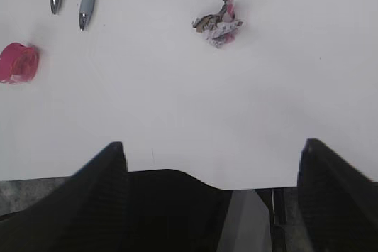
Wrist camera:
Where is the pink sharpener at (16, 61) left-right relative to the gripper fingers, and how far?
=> left 18.2 centimeters
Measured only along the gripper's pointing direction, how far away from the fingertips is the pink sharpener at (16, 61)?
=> about 21.7 centimeters
